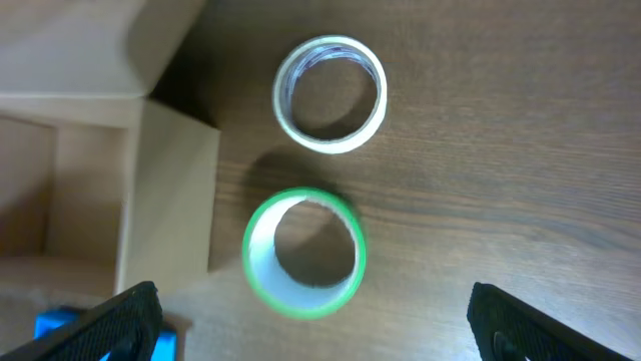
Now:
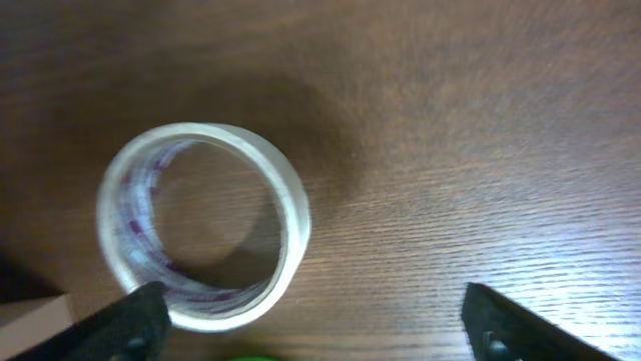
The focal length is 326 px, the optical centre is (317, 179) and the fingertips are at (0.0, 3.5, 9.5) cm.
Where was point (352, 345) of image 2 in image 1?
[390, 193]
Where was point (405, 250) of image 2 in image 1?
[436, 138]
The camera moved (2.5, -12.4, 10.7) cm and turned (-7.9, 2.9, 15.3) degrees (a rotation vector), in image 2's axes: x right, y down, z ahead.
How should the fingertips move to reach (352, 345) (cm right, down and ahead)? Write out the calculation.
Same point in image 1: (390, 193)
Lens distortion: small
Without the rotation = (390, 193) rotated by (7.9, -2.9, -15.3) degrees = (369, 131)
Shift in y = 131 - 345 = -214 px
Pixels from centre = 131 - 179 = -48 px
Depth = (focal length * move down - pixels from centre * move ahead) / shift = (326 * (-12.4) - (-48) * 10.7) / (-214) = (-4042.4 - (-513.6)) / (-214) = -3528.8 / (-214) = 16.5 cm
Right of the camera = (x - centre x) * depth / focal length = (352 - 317) * 16.5 / 326 = 1.8 cm
Down from the camera = (y - centre y) * depth / focal length = (345 - 179) * 16.5 / 326 = 8.4 cm
Offset = (right, down, depth) - fingertips = (1.8, 8.4, 16.5) - (0.0, 3.5, 9.5) = (1.8, 4.9, 7.0) cm
Between the fingers? no
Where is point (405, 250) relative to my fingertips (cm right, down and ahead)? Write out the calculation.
Same point in image 1: (436, 138)
Lens distortion: small
Without the rotation = (436, 138) rotated by (7.9, -2.9, -15.3) degrees = (400, 64)
Shift in y = 64 - 250 = -186 px
Pixels from centre = 64 - 179 = -115 px
Depth = (focal length * move down - pixels from centre * move ahead) / shift = (326 * (-12.4) - (-115) * 10.7) / (-186) = (-4042.4 - (-1230.5)) / (-186) = -2811.9 / (-186) = 15.1 cm
Right of the camera = (x - centre x) * depth / focal length = (405 - 317) * 15.1 / 326 = 4.1 cm
Down from the camera = (y - centre y) * depth / focal length = (250 - 179) * 15.1 / 326 = 3.3 cm
Offset = (right, down, depth) - fingertips = (4.1, 3.3, 15.1) - (0.0, 3.5, 9.5) = (4.1, -0.2, 5.6) cm
Between the fingers? no
